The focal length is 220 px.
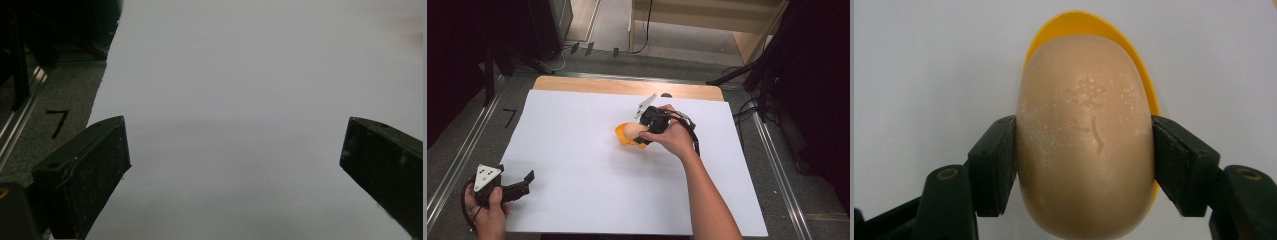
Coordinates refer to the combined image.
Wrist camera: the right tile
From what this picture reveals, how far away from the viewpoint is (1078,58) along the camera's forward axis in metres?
0.086

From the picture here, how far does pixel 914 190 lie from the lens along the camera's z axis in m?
0.158

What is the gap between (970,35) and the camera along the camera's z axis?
185mm

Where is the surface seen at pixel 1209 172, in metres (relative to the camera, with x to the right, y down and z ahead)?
(0.044, 0.016, 0.066)

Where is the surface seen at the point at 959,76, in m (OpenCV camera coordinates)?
(-0.087, -0.035, 0.177)

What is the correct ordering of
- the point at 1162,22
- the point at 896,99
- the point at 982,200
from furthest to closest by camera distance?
the point at 1162,22, the point at 896,99, the point at 982,200

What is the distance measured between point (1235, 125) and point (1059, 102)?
6.74 inches

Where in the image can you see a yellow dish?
[1078,24]

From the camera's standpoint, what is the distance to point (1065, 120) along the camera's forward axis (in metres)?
0.078

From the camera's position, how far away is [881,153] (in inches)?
6.41

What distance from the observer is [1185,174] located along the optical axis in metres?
0.069

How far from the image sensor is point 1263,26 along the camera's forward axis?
196 mm

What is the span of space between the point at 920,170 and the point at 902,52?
0.329 ft

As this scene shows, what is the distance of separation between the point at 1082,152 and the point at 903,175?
0.155 m

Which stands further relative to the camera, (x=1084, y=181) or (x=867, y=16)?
(x=867, y=16)

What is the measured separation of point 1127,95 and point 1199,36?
0.519ft

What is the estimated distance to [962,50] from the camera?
18.2cm

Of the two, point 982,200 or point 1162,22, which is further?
point 1162,22
